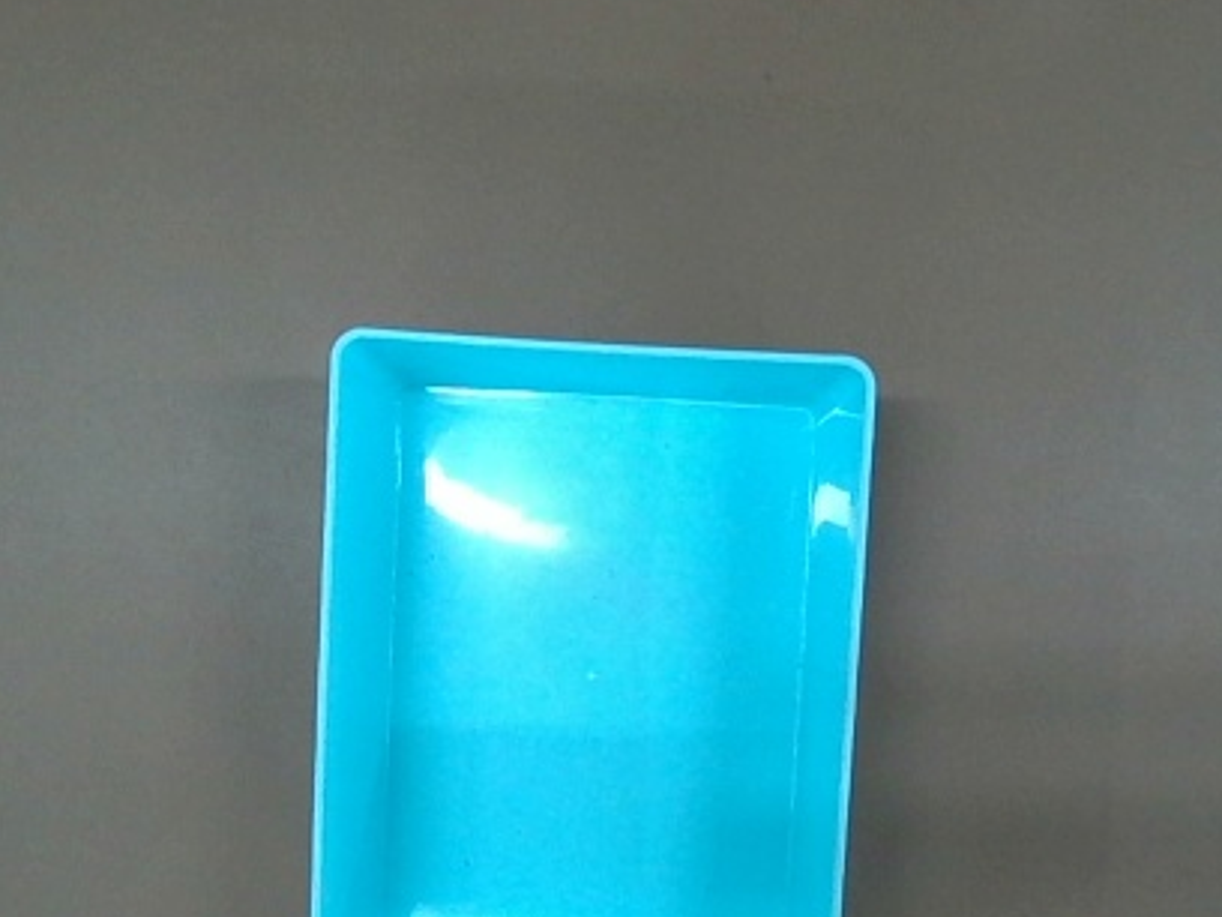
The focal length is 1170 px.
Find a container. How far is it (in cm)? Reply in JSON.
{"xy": [594, 570], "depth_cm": 61.7}
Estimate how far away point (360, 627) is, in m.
0.562
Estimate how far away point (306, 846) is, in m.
0.621
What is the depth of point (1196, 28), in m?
0.611
